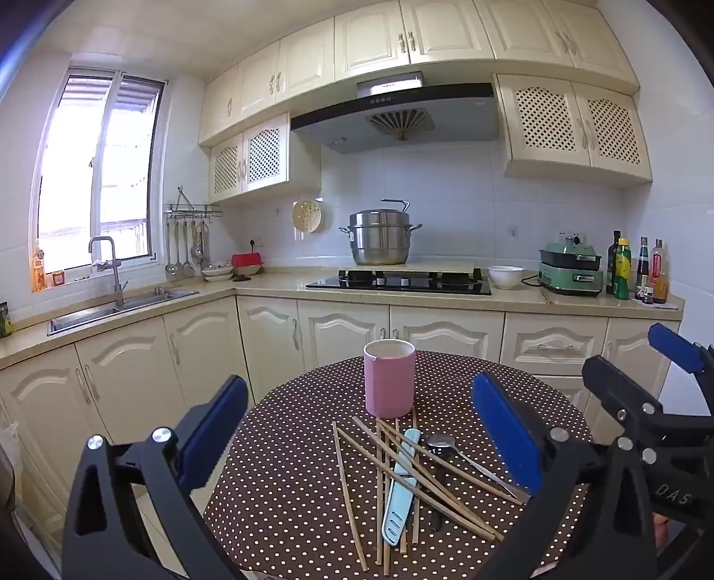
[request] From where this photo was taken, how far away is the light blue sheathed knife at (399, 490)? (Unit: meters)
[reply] 0.254 meters
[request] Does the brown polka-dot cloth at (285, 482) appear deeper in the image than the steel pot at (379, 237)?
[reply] No
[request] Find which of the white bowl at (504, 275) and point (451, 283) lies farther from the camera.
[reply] Point (451, 283)
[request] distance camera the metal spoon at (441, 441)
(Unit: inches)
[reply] 13.1 inches
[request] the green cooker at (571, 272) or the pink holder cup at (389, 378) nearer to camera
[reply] The pink holder cup
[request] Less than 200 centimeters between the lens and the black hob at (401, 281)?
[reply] Yes
